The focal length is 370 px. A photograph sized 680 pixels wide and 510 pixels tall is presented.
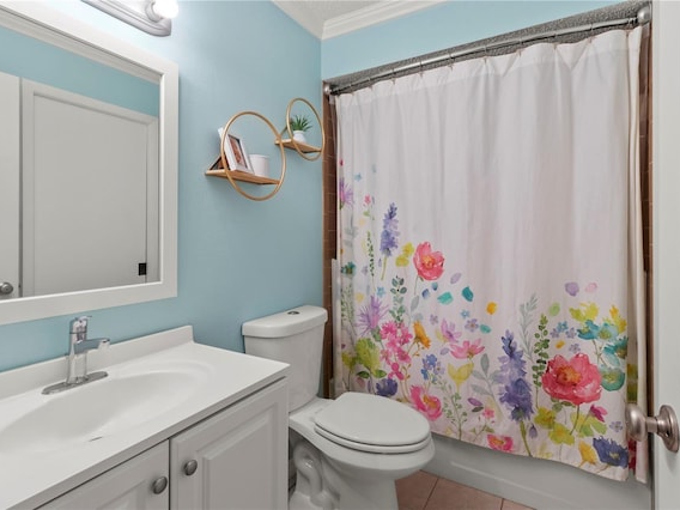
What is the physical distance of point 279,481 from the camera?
110 cm

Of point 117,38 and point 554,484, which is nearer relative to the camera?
point 117,38

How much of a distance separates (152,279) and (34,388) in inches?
16.5

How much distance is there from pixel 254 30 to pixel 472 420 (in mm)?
2025

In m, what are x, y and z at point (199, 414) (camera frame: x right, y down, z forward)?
(-0.32, 0.37, 0.84)

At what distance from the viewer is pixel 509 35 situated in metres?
1.60

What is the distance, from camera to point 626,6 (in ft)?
4.52

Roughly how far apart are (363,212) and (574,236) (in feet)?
3.22

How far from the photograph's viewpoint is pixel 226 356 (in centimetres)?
120

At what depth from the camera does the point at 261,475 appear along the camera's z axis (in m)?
1.03

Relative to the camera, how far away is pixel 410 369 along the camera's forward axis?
186 cm

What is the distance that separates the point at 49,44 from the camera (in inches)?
39.6

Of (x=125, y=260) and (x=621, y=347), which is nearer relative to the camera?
(x=125, y=260)

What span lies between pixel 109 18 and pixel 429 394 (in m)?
1.93

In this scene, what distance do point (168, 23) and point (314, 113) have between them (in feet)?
2.78

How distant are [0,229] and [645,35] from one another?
2.22 metres

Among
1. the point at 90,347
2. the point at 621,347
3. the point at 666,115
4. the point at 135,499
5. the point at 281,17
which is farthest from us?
the point at 281,17

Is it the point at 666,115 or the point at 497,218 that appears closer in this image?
the point at 666,115

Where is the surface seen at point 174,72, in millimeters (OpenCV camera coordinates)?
(-573, -631, 1272)

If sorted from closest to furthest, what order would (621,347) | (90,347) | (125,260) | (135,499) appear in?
(135,499) → (90,347) → (125,260) → (621,347)

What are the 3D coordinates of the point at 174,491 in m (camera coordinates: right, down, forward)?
(-0.36, 0.51, 0.79)

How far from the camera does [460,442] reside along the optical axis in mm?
1816

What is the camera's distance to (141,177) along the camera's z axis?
1214 mm
